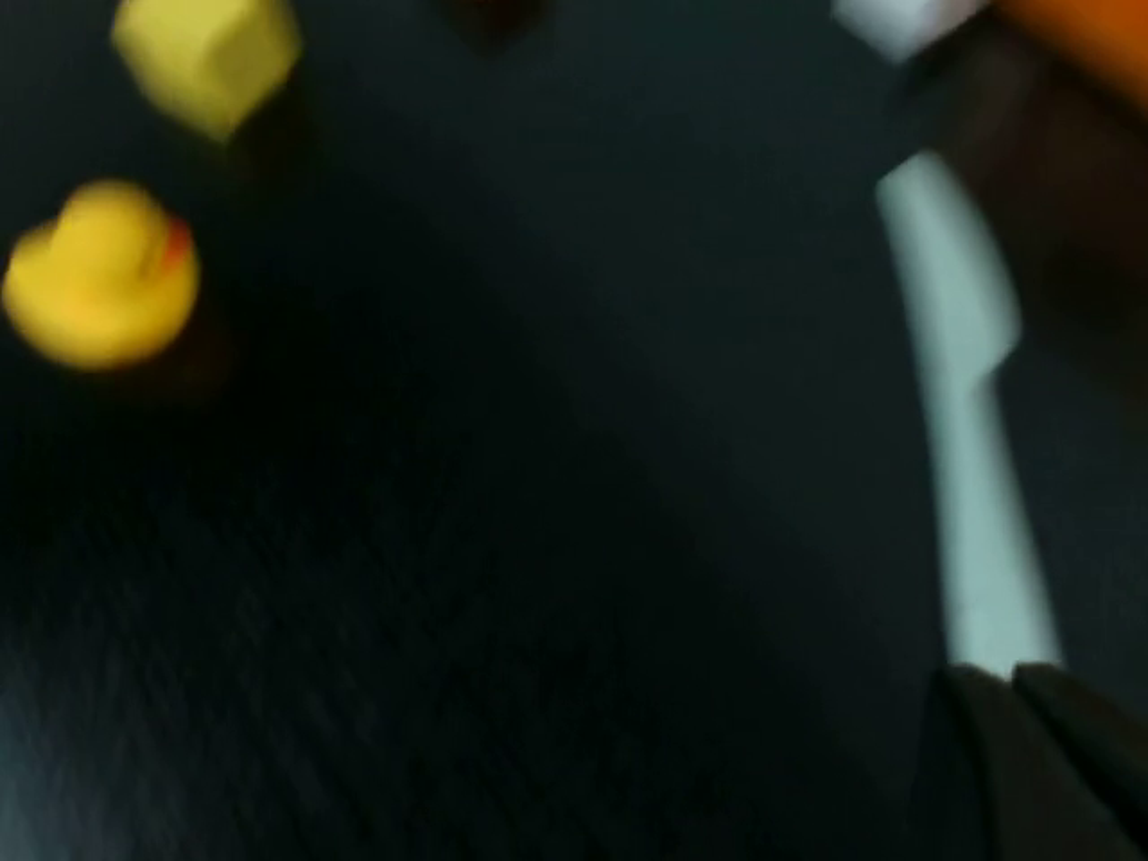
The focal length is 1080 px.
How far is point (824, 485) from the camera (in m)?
0.30
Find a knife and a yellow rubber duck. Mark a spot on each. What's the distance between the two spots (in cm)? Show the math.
Knife: at (969, 413), depth ~ 30.8 cm
Yellow rubber duck: at (99, 278), depth ~ 30.1 cm
Gap in the image plane ~ 24.4 cm
Depth gap = 30.8 - 30.1 = 0.7 cm
Straight-line distance = sqrt(gap in the image plane**2 + depth gap**2) = sqrt(24.4**2 + 0.7**2) = 24.4 cm
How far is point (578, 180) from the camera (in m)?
0.34
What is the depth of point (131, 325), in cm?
31.1
